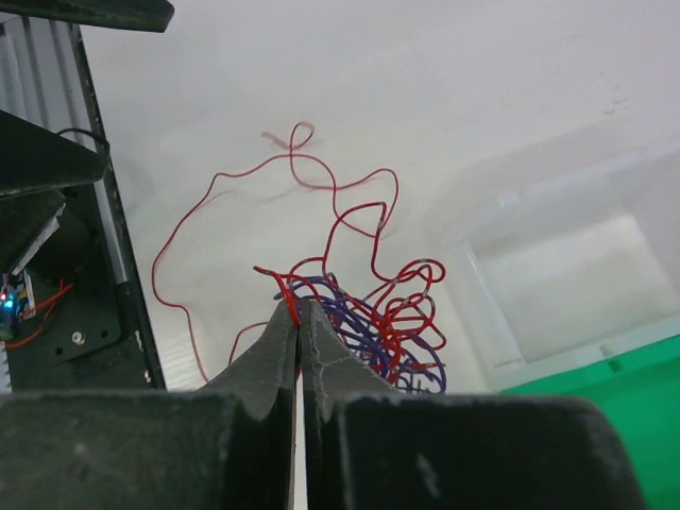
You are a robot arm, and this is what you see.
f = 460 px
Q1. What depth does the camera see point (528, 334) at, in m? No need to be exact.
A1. Somewhere near 0.37 m.

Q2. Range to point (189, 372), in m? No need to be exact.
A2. It's 0.36 m away.

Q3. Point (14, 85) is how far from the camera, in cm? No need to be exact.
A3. It's 46 cm away.

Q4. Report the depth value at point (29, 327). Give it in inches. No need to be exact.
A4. It's roughly 15 in from the lens.

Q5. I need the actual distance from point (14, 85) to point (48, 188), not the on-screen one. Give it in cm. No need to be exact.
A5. approx 38 cm

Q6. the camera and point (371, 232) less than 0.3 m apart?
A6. No

